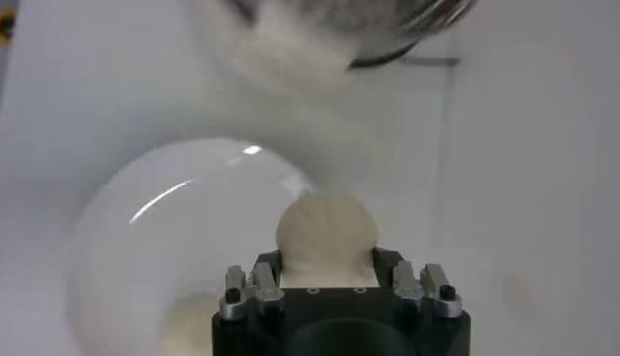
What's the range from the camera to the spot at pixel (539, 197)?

about 64.6 cm

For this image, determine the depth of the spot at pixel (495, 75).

about 61.3 cm

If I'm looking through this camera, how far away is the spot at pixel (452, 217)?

about 56.3 cm

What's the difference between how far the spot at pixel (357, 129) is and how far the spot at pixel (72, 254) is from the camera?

about 15.9 cm

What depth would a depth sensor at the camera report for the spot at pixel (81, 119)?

about 35.9 cm

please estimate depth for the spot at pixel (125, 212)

about 36.2 cm

